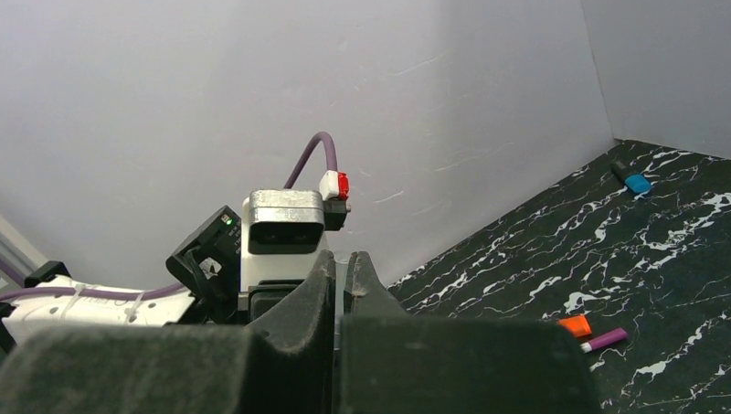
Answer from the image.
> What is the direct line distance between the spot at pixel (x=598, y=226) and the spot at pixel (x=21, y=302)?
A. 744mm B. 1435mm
A. 744mm
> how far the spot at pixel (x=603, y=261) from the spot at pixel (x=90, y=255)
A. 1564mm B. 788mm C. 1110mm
B. 788mm
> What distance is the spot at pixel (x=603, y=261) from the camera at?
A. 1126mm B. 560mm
B. 560mm
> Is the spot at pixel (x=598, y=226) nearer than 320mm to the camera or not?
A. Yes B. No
B. No
